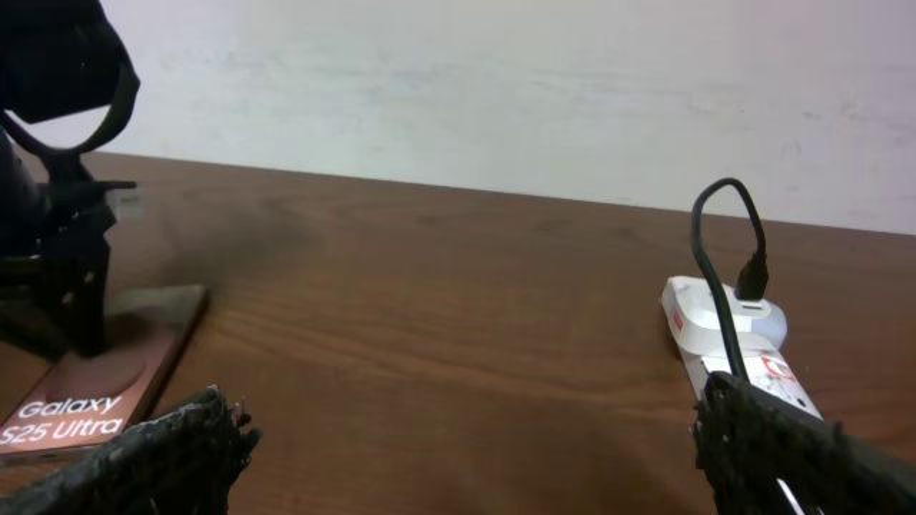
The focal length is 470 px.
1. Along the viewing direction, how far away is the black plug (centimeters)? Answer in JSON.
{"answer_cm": 33.0}
